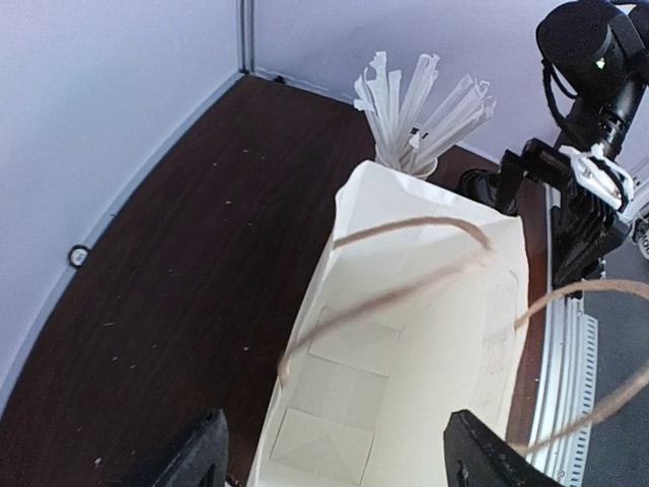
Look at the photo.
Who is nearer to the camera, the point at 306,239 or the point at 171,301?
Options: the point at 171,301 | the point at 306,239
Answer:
the point at 171,301
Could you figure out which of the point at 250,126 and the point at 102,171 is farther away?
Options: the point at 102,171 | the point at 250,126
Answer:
the point at 250,126
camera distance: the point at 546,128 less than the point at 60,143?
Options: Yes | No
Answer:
No
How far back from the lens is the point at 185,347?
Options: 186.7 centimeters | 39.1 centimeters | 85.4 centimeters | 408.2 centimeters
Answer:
39.1 centimeters
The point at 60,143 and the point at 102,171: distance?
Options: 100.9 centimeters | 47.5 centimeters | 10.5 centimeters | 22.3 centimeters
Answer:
10.5 centimeters
